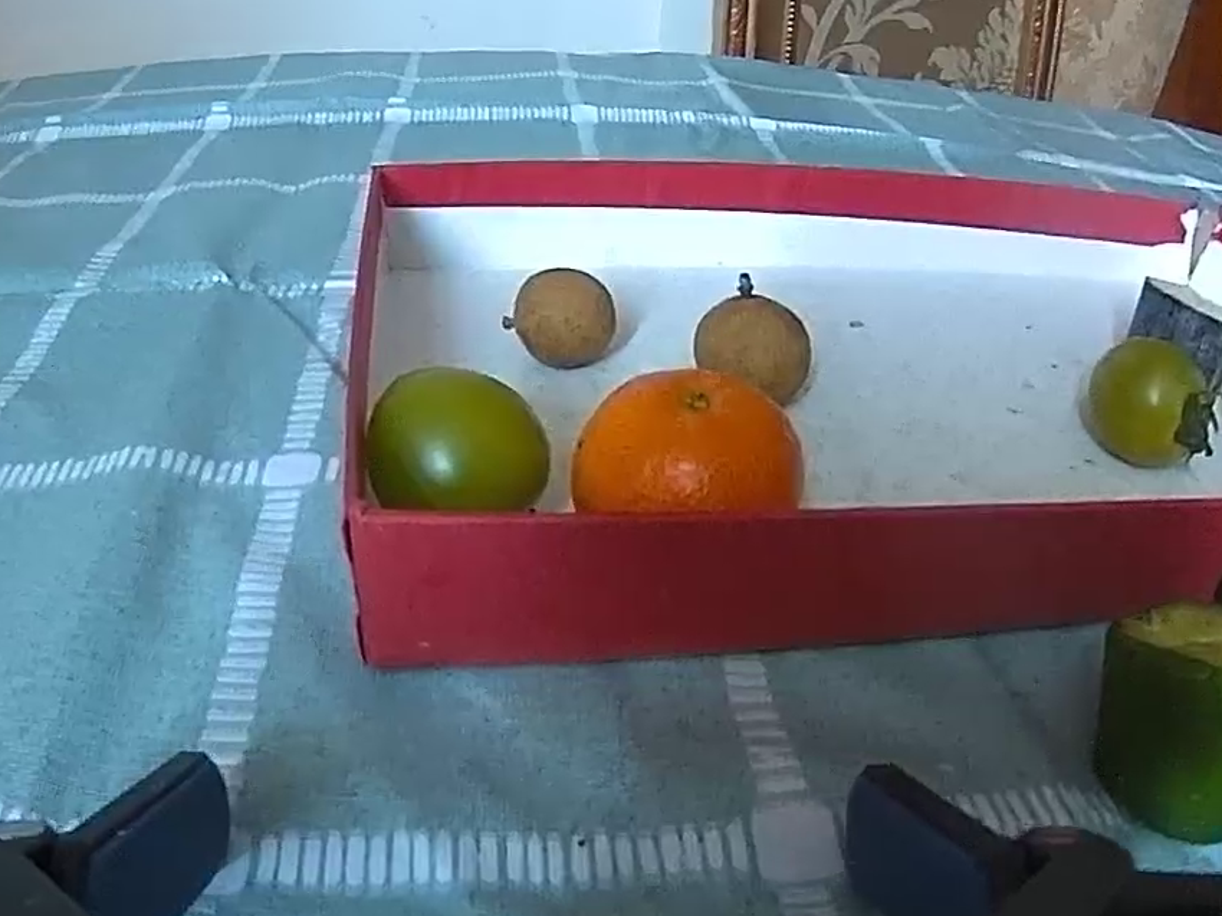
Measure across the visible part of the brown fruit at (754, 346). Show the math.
Physical size ≈ 2.9 cm
Endpoints: (709, 309), (802, 385)
Apparent size = √((802 − 709)² + (385 − 309)²) = 120 px
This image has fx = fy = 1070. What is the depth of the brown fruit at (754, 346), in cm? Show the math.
Depth = focal length × physical size ÷ apparent size = 1070 × 2.9 ÷ 120 = 25.9 cm
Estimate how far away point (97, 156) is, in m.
0.45
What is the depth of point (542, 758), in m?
0.17
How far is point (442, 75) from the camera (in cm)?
58.4
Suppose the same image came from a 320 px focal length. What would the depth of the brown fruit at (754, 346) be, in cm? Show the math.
Depth = focal length × physical size ÷ apparent size = 320 × 2.9 ÷ 120 = 7.7 cm
